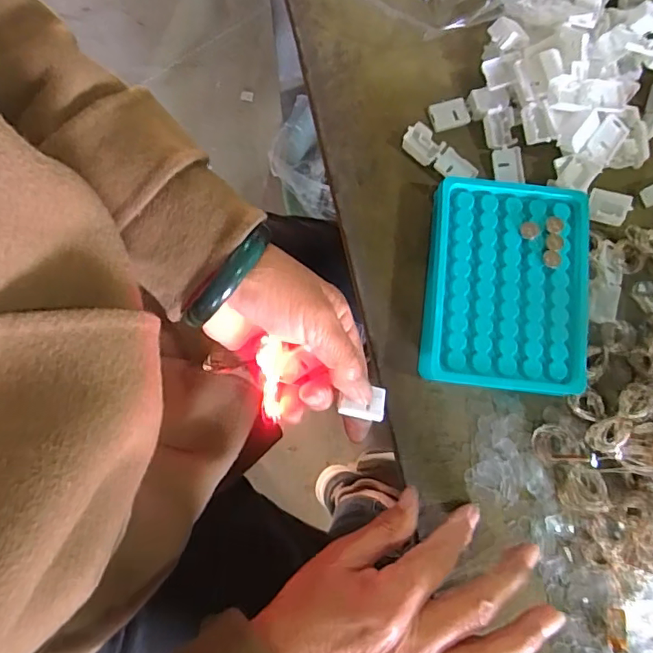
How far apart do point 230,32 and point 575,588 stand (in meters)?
1.21

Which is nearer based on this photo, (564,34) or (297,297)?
(297,297)

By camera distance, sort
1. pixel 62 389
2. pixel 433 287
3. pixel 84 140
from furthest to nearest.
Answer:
pixel 433 287 > pixel 84 140 > pixel 62 389

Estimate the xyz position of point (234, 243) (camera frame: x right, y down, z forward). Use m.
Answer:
(-0.048, -0.043, 0.268)

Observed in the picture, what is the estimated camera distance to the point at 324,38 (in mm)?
370

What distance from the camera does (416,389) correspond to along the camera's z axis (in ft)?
1.09

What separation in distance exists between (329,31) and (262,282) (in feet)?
0.72

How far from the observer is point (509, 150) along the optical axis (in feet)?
1.16

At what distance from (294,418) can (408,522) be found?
0.09m

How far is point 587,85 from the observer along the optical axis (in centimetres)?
32.3

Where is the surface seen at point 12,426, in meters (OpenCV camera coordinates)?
(-0.105, 0.033, 0.172)

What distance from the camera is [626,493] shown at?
1.025ft

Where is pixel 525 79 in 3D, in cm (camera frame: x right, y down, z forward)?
(12.9, -16.1, 33.5)

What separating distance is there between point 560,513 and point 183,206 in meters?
0.28

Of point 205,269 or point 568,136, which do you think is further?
point 568,136

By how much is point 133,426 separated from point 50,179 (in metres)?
0.10

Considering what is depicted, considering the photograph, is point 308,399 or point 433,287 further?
point 433,287

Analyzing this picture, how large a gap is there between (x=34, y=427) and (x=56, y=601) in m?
0.09

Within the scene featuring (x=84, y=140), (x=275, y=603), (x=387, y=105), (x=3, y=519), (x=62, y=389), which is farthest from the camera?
(x=387, y=105)

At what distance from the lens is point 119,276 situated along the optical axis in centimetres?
22.2

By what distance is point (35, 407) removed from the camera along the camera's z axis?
17.8 centimetres

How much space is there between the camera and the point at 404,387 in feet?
1.09

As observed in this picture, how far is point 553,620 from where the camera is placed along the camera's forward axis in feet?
0.89
